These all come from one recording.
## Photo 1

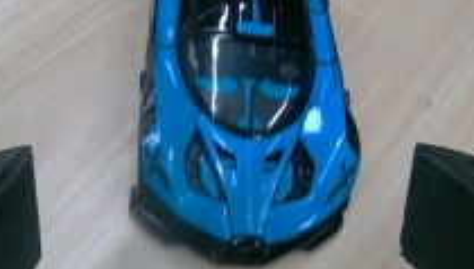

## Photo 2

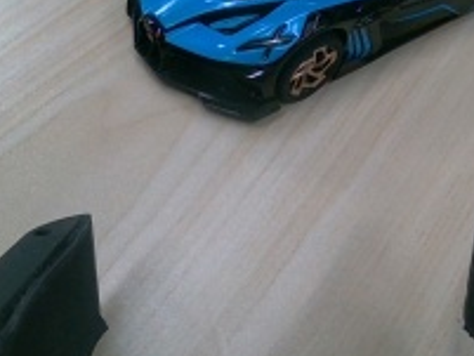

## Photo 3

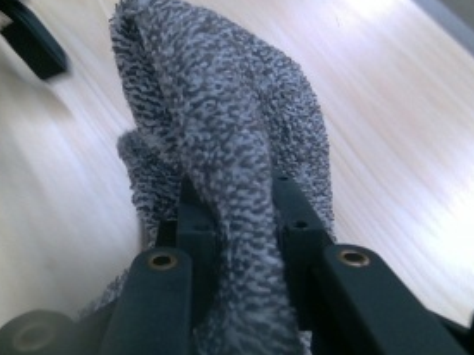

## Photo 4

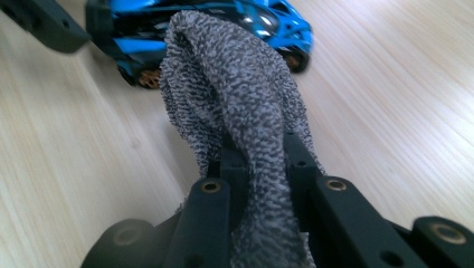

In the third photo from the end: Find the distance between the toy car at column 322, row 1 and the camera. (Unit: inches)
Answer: 5.6 inches
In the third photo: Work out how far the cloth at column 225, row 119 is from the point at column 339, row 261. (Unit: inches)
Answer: 1.6 inches
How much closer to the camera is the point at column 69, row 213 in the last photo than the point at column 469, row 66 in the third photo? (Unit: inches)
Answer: 10.8 inches
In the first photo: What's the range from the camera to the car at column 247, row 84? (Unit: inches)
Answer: 6.0 inches
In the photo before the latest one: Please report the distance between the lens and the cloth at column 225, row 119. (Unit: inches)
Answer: 3.4 inches
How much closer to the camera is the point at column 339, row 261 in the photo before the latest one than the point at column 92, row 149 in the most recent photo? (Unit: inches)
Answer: 2.5 inches
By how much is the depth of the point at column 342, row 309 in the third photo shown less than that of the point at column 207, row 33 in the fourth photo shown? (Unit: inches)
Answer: 1.0 inches
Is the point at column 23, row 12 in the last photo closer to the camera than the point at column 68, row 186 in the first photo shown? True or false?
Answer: true
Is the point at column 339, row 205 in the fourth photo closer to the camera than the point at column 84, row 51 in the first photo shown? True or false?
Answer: true
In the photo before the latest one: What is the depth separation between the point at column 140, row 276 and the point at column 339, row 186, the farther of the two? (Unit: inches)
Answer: 7.8 inches
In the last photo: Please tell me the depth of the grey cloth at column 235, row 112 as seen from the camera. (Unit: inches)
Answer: 3.3 inches
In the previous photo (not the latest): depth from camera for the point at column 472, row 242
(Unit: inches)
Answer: 11.1 inches
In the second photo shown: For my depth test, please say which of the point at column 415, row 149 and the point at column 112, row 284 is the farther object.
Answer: the point at column 415, row 149
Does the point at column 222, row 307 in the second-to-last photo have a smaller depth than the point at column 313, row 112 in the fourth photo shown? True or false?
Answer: true
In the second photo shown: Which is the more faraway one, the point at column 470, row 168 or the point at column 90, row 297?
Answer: the point at column 470, row 168
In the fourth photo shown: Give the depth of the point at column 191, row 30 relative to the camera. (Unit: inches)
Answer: 3.5 inches
